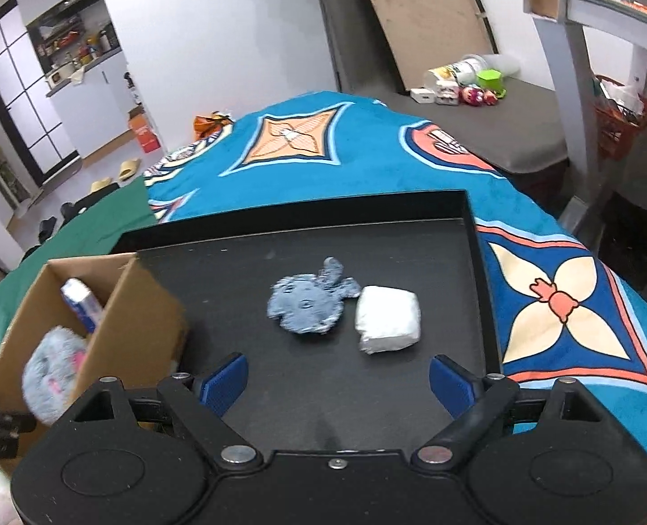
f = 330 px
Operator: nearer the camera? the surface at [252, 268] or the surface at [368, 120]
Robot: The surface at [252, 268].
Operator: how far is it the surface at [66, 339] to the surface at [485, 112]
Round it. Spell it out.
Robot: Sixty-nine centimetres.
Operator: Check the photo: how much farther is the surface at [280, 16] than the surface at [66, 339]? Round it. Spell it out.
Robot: One hundred one centimetres.
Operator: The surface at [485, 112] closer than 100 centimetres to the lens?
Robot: Yes.
